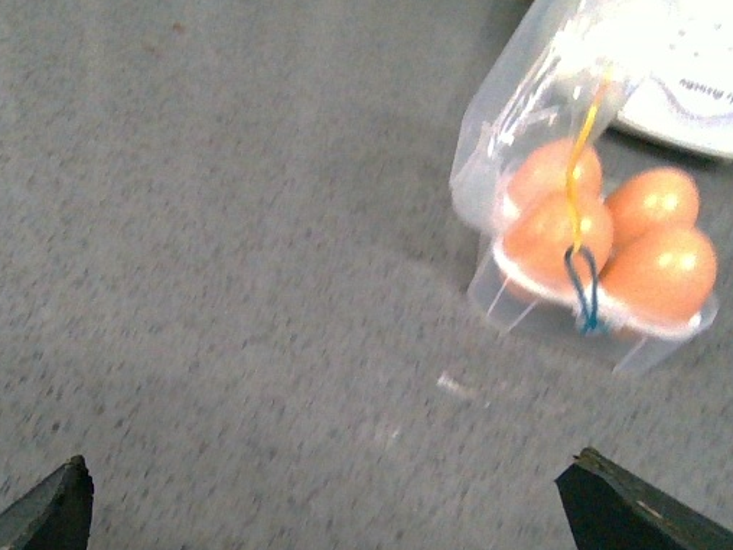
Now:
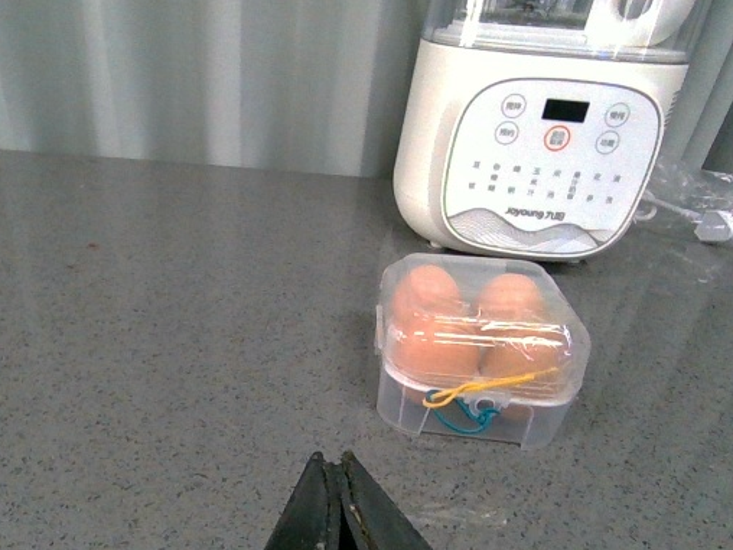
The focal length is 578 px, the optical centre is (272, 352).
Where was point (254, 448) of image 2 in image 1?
[329, 309]
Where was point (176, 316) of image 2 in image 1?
[263, 136]
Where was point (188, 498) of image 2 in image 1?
[253, 351]
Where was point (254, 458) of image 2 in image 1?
[328, 320]
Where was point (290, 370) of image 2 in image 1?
[380, 227]
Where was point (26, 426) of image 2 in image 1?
[91, 234]
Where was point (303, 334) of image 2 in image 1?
[400, 186]
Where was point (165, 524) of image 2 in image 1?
[226, 374]
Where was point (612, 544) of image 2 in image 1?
[685, 496]
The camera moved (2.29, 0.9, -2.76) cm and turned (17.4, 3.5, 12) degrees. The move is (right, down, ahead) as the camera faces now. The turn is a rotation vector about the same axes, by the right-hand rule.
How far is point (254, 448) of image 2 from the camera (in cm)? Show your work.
In image 1: (329, 309)
Lens distortion: small
With the camera's turn undone = (329, 309) rotated by (-17.4, -3.5, -12) degrees = (303, 478)
Parallax in x = 303 − 254 = 49 px
Pixels from centre = 303 − 272 = 31 px
Depth = (focal length × move right − pixels from centre × move ahead) / parallax = (578 × 2.29 − 31 × (-2.76)) / 49 = (1323.62 − (-85.56)) / 49 = 1409.18 / 49 = 28.8 cm
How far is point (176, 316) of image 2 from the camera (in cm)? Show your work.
In image 1: (263, 136)
Lens distortion: small
With the camera's turn undone = (263, 136) rotated by (-17.4, -3.5, -12) degrees = (205, 329)
Parallax in x = 205 − 176 = 29 px
Pixels from centre = 205 − 272 = -67 px
Depth = (focal length × move right − pixels from centre × move ahead) / parallax = (578 × 2.29 − (-67) × (-2.76)) / 29 = (1323.62 − 184.92) / 29 = 1138.7 / 29 = 39.3 cm
